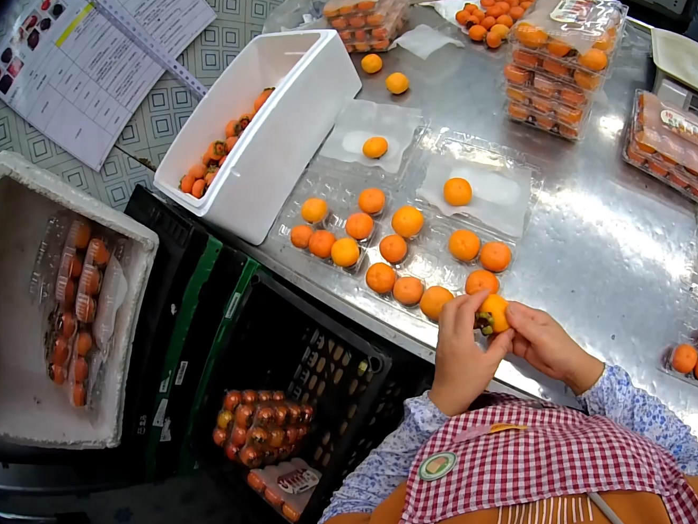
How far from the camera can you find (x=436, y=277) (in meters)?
0.533

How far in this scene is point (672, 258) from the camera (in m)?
0.370

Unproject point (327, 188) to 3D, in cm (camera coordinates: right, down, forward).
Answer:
(-5.0, -15.5, 68.0)

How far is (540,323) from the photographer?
33.2 centimetres

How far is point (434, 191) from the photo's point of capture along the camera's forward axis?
0.562 metres

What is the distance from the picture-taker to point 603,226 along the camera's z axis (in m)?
0.445

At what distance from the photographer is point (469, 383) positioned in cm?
32.8

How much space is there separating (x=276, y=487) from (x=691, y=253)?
3.175ft

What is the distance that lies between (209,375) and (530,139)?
0.849 m

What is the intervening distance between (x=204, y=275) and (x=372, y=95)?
563 mm

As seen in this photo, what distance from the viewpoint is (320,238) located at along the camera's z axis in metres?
0.602

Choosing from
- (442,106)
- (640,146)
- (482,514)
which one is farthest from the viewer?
(442,106)

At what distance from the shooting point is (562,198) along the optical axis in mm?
488

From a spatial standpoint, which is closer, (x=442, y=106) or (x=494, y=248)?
(x=494, y=248)

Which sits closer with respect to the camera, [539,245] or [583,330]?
[583,330]

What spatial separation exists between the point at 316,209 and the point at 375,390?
0.351 meters

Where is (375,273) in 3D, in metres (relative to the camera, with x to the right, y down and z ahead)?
(0.044, 0.019, 0.538)

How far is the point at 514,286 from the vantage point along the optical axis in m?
0.481

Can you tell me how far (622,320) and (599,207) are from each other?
21.5 cm

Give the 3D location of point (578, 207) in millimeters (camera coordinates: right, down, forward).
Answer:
(407, -103, 473)

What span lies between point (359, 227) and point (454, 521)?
484 mm

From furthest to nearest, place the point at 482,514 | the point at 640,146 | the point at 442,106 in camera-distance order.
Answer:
the point at 442,106 > the point at 640,146 > the point at 482,514
